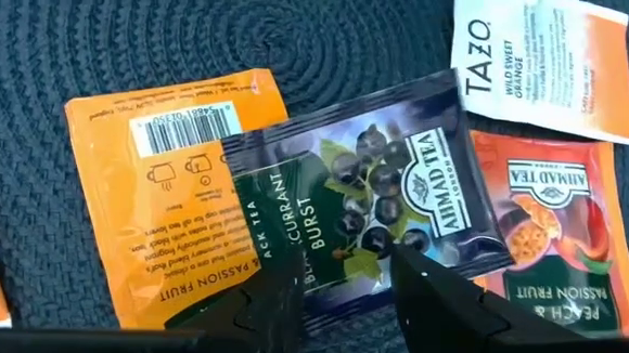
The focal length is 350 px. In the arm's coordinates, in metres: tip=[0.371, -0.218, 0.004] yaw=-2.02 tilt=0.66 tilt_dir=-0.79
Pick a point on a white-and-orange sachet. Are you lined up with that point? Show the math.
White-and-orange sachet: pixel (535, 65)
Going straight down, the gripper lands at: (329, 261)
Offset right in the picture ≈ 0.086 m
Offset up in the picture ≈ 0.080 m
Picture right, in the arm's axes = (cos(yaw), sin(yaw)) = (cos(-2.02), sin(-2.02)) = (-0.434, -0.901)
Picture up, in the arm's axes = (-sin(yaw), cos(yaw)) = (0.901, -0.434)
Move = offset right × picture right + offset up × picture up = 0.086 × (-0.434, -0.901) + 0.080 × (0.901, -0.434) = (0.035, -0.112) m
New position = tip + move = (0.371, -0.218) + (0.035, -0.112) = (0.406, -0.330) m
Length of the move = √(0.035² + (-0.112)²) = 0.117 m
Lined up (within 0.02 m)? 0.117 ≥ 0.02, so no
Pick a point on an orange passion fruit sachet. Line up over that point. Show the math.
Orange passion fruit sachet: pixel (177, 184)
Going straight down, the gripper lands at: (329, 261)
Offset right in the picture ≈ -0.051 m
Offset up in the picture ≈ 0.022 m
Picture right, in the arm's axes = (cos(yaw), sin(yaw)) = (cos(-2.02), sin(-2.02)) = (-0.434, -0.901)
Picture up, in the arm's axes = (-sin(yaw), cos(yaw)) = (0.901, -0.434)
Move = offset right × picture right + offset up × picture up = -0.051 × (-0.434, -0.901) + 0.022 × (0.901, -0.434) = (0.042, 0.036) m
New position = tip + move = (0.371, -0.218) + (0.042, 0.036) = (0.413, -0.182) m
Length of the move = √(0.042² + 0.036²) = 0.055 m
Lined up before moving (within 0.02 m)? 0.055 ≥ 0.02, so no
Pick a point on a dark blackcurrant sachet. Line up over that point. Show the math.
Dark blackcurrant sachet: pixel (361, 206)
Going straight down, the gripper lands at: (329, 261)
Offset right in the picture ≈ 0.010 m
Offset up in the picture ≈ 0.018 m
Picture right, in the arm's axes = (cos(yaw), sin(yaw)) = (cos(-2.02), sin(-2.02)) = (-0.434, -0.901)
Picture up, in the arm's axes = (-sin(yaw), cos(yaw)) = (0.901, -0.434)
Move = offset right × picture right + offset up × picture up = 0.010 × (-0.434, -0.901) + 0.018 × (0.901, -0.434) = (0.012, -0.017) m
New position = tip + move = (0.371, -0.218) + (0.012, -0.017) = (0.383, -0.235) m
Length of the move = √(0.012² + (-0.017)²) = 0.021 m
Lined up before moving (within 0.02 m)? 0.021 ≥ 0.02, so no
